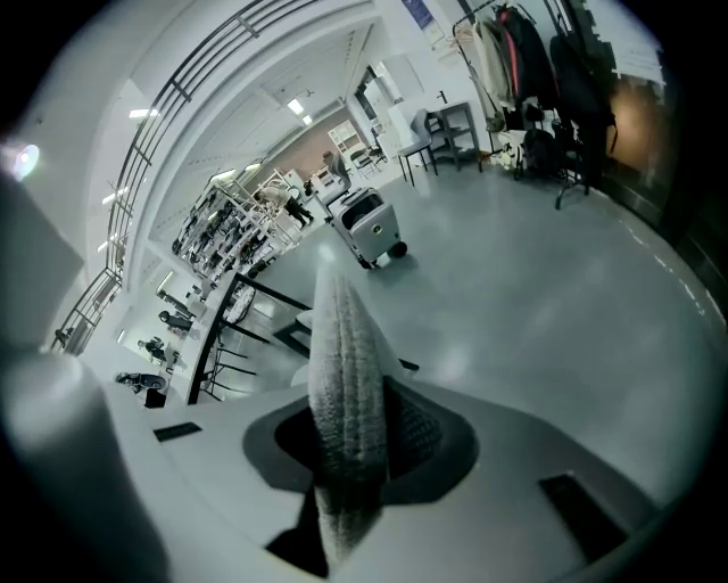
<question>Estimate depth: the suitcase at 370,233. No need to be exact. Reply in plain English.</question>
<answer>Looks like 3 feet.</answer>
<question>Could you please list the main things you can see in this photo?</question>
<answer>I can see a textured gripper finger, a grey wheeled case-like object, chairs, tables, coats on a rack, a person in the background and a railing above.</answer>
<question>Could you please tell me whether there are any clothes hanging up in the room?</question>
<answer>Yes, there are some clothes hanging on a rack at the upper right.</answer>
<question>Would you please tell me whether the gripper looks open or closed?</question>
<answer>The gripper appears to be closed, as its fingers look pressed together in the middle of the view.</answer>
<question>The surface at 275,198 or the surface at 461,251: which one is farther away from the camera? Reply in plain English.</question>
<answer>The more distant is the surface at 275,198.</answer>
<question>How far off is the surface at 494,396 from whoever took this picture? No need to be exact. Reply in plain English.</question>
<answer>Its depth is about 2 feet.</answer>
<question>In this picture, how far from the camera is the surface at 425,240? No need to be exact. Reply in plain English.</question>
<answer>It's about 4 feet away.</answer>
